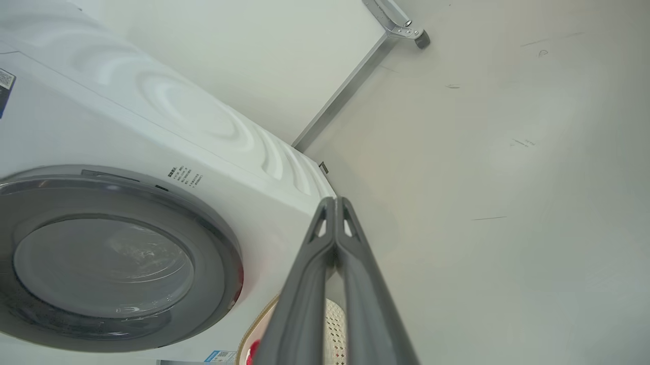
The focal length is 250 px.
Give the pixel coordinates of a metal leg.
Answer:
(356,76)

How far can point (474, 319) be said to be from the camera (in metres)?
0.41

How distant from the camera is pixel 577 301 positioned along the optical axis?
1.053 feet

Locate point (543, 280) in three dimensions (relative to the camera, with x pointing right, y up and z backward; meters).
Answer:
(0.328, -0.149, -0.361)

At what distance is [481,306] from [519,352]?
0.255 feet

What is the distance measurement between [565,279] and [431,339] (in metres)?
0.23

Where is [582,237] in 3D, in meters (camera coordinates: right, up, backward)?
(0.380, -0.084, -0.352)

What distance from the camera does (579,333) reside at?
0.995 ft

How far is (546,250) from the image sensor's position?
37.8cm

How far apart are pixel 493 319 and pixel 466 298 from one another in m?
0.05

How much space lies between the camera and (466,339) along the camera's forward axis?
1.310 feet

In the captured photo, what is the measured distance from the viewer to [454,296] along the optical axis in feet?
1.48

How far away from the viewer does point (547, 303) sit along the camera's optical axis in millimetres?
344

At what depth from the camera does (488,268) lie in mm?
430
